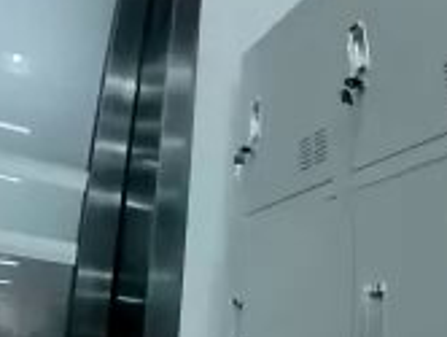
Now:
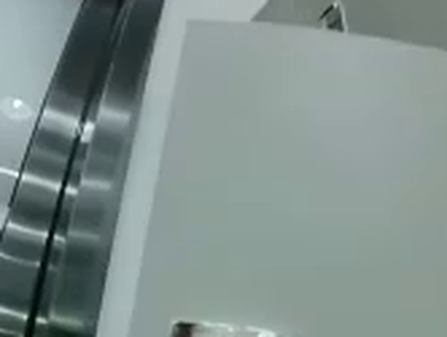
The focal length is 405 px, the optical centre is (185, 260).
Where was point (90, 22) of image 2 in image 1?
out of view
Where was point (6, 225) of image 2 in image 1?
[86, 186]
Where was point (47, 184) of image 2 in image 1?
[113, 150]
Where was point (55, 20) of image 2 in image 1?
out of view
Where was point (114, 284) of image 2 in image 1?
[190, 228]
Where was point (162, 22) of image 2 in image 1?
out of view
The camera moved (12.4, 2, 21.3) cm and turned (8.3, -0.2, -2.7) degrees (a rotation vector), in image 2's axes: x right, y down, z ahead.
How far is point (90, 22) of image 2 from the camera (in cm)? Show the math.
Same point in image 1: out of view, so can't triangulate
Estimated depth ≈ 101.2 cm
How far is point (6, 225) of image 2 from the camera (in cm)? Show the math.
Same point in image 1: (86, 186)
Lens distortion: too large to triangulate
Estimated depth ≈ 77.7 cm
